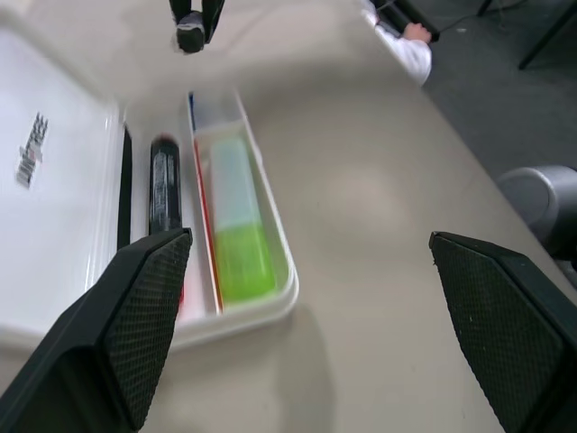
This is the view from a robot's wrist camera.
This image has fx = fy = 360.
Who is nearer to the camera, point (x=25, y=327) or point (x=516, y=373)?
Point (x=516, y=373).

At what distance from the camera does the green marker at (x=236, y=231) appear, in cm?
17.6 cm.

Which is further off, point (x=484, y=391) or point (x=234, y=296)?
Point (x=234, y=296).

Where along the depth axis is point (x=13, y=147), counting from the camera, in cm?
15.5 cm.

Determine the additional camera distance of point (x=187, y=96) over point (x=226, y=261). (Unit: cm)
9.7 cm.

